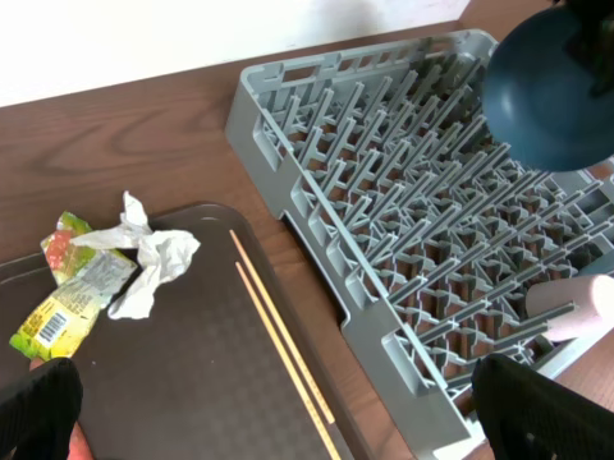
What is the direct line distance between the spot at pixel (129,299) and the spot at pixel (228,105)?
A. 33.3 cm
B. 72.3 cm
A
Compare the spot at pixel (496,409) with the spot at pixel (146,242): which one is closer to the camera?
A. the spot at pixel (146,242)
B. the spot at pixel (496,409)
B
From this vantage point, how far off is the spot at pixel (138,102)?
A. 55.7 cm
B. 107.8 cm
A
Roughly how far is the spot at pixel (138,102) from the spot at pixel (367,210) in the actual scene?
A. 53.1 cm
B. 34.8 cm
B
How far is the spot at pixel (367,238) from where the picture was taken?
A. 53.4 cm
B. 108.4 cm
A
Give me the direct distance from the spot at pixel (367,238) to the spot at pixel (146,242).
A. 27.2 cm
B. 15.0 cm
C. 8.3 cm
A
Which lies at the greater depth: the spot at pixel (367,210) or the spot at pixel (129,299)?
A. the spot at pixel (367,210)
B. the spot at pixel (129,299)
A
